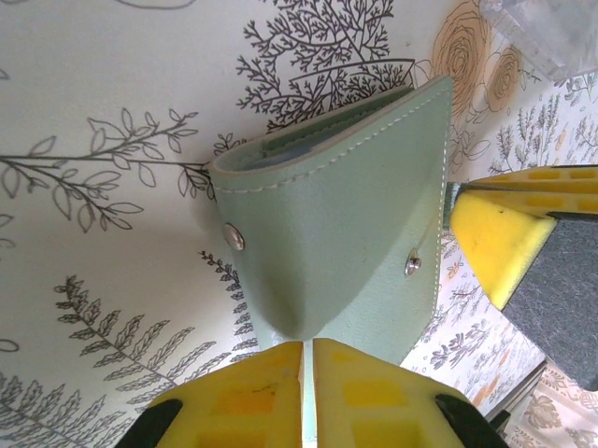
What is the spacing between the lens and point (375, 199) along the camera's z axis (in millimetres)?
90

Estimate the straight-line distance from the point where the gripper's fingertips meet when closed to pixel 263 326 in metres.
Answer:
0.014

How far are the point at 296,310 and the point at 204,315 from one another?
27 millimetres

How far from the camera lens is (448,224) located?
0.144m

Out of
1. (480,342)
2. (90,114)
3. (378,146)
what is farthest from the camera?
(480,342)

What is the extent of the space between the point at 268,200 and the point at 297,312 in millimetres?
30

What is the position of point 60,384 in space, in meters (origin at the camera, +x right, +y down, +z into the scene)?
(-0.051, 0.034, 0.077)

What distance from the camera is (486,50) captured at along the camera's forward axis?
141 mm

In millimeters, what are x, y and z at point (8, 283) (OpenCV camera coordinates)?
(-52, 10, 64)

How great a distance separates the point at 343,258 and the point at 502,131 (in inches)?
5.35

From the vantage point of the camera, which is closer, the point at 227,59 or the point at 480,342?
the point at 227,59

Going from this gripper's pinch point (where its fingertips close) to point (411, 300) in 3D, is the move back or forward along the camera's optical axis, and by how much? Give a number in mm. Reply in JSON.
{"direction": "forward", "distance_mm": 37}

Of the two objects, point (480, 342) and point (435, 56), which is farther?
point (480, 342)

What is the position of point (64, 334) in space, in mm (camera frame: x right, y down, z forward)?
(-48, 22, 74)

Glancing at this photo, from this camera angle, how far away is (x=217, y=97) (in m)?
0.077

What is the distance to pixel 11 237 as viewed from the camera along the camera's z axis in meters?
0.062

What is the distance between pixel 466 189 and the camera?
0.442 ft

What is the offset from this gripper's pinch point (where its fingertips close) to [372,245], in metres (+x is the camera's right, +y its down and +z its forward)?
(0.017, -0.029, 0.003)

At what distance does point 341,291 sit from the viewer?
3.70 inches

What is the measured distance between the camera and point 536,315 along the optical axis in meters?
0.113

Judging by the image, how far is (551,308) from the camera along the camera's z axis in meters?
0.109

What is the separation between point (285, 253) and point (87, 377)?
0.172ft

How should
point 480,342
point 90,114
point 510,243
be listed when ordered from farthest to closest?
point 480,342, point 510,243, point 90,114

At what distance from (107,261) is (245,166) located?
0.035 m

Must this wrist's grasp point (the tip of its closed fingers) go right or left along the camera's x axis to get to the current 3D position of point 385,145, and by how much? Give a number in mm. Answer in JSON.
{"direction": "right", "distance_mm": 18}

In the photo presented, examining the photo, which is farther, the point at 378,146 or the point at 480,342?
the point at 480,342
